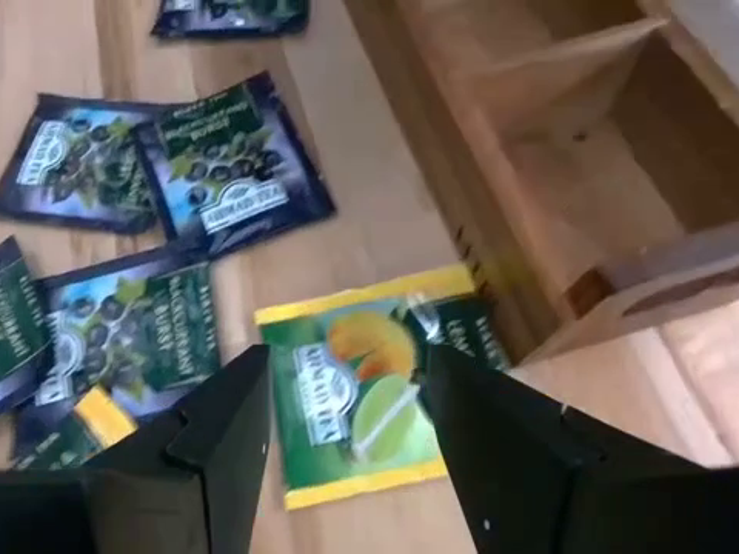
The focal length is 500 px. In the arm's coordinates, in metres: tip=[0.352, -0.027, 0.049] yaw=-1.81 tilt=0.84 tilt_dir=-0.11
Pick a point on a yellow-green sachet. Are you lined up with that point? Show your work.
Yellow-green sachet: at (387, 383)
Where the gripper would land if lowered vertically: (370, 416)
Gap right in the picture ≈ 0.006 m
Gap up in the picture ≈ 0.010 m
Picture right, in the arm's axes = (cos(yaw), sin(yaw)) = (cos(-1.81), sin(-1.81)) = (-0.237, -0.972)
Picture up, in the arm's axes = (-sin(yaw), cos(yaw)) = (0.972, -0.237)
Move = gap right × picture right + gap up × picture up = 0.006 × (-0.237, -0.972) + 0.010 × (0.972, -0.237) = (0.008, -0.008) m
Target = tip + move = (0.352, -0.027) + (0.008, -0.008) = (0.360, -0.035) m
Length of the move = √(0.008² + (-0.008)²) = 0.011 m
Lined up (within 0.02 m)? 0.011 < 0.02, so yes
